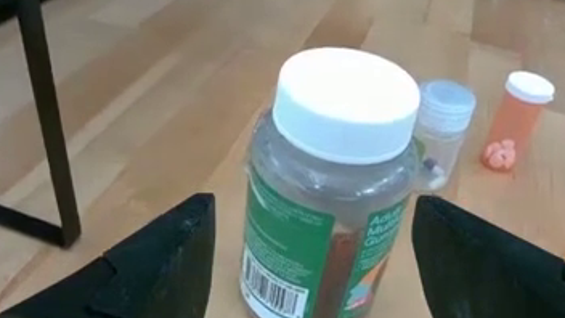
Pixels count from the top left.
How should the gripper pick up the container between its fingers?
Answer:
Close the fingers gently around the sides of its body and lift it upright.
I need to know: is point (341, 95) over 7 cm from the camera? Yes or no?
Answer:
Yes
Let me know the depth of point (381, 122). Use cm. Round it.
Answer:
17 cm
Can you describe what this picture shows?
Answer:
A gripper is reaching around a clear bottle with a green label and white lid, with two smaller containers behind it on a wood-look surface.
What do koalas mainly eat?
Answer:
Koalas mainly eat eucalyptus leaves.
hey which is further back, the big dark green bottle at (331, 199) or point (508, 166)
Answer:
Point (508, 166)
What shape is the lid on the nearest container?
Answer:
Round and flat-topped
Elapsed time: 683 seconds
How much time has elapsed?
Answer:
683 seconds
